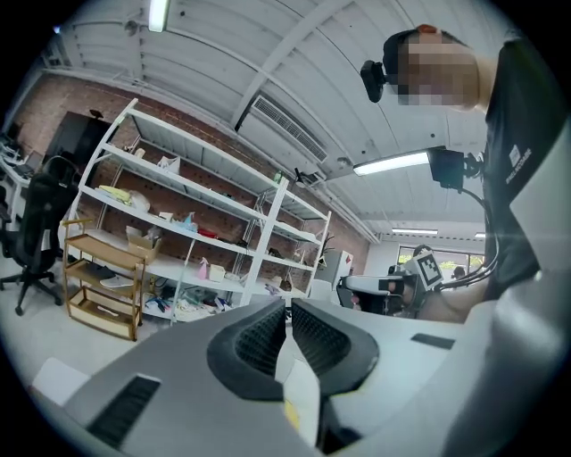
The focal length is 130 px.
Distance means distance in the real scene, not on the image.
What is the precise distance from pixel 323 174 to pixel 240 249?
6.460ft

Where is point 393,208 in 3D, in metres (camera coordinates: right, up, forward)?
(2.520, 0.542, 2.717)

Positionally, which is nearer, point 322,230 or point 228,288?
point 228,288

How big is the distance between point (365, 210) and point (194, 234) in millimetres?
3734

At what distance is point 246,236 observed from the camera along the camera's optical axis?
6.407ft

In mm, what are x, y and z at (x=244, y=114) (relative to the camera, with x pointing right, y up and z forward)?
(-614, 1636, 1488)

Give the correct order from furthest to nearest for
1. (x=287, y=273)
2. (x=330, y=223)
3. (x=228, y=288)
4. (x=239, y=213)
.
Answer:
1. (x=330, y=223)
2. (x=287, y=273)
3. (x=239, y=213)
4. (x=228, y=288)

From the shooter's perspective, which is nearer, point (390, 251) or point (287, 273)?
point (287, 273)

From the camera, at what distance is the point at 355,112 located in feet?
3.868

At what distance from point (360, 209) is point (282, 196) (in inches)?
105.78

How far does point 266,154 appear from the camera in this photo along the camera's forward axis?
196.2cm

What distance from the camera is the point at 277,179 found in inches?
62.56

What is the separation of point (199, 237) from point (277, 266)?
1.522 m

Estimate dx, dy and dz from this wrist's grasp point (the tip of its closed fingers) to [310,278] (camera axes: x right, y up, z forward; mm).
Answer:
(345, -666, 1859)

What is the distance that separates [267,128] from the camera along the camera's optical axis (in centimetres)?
149.5

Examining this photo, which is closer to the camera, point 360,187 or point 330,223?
point 360,187

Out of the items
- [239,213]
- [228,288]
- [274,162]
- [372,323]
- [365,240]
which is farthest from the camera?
[365,240]

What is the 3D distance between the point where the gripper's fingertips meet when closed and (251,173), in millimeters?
1492

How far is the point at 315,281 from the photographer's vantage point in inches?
85.20

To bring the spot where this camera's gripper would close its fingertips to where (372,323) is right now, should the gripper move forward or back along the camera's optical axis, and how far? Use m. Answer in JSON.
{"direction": "back", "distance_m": 0.045}

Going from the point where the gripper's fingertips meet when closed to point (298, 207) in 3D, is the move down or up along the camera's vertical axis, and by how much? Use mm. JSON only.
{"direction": "up", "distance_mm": 412}

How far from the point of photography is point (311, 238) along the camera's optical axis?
6.346 ft

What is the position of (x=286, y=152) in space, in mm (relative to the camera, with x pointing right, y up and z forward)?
(-14, 1190, 1854)

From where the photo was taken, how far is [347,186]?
8.748ft

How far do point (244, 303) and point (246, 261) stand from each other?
29.28 inches

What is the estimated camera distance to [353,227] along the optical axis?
3.812 meters

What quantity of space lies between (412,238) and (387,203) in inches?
89.75
